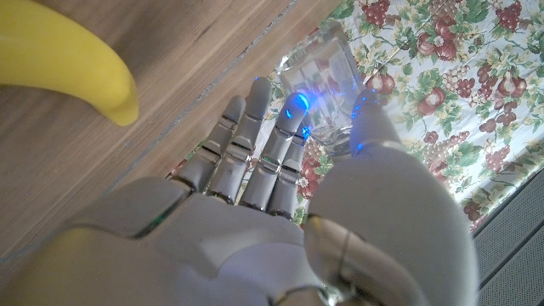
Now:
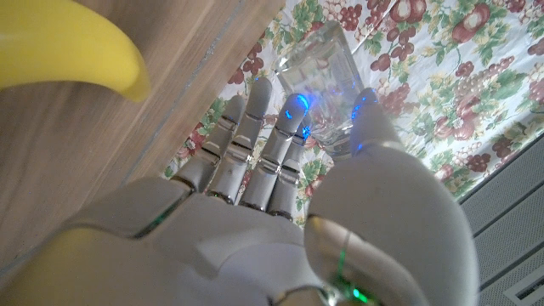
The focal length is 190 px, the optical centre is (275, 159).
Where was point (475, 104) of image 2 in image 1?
[443, 168]
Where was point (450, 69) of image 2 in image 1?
[418, 135]
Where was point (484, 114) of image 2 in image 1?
[452, 178]
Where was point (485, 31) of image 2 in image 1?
[443, 109]
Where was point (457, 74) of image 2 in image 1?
[425, 140]
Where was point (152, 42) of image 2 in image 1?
[149, 75]
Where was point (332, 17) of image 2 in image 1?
hidden
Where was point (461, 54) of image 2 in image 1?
[427, 125]
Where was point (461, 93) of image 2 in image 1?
[430, 157]
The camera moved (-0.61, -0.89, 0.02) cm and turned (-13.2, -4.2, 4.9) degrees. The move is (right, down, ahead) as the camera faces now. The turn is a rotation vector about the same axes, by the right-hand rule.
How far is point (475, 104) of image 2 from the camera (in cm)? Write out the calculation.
Match in image 1: (443, 168)
Lens distortion: small
Without the rotation = (443, 168) rotated by (13.2, 4.2, -4.9) degrees = (473, 106)
Parallax in x = 473 - 475 = -2 px, too small to triangulate
Estimated depth ≈ 56.9 cm
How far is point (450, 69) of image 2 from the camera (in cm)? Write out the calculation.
Match in image 1: (418, 135)
Lens distortion: small, but non-square pixels can throw off triangulation
Estimated depth ≈ 54.1 cm
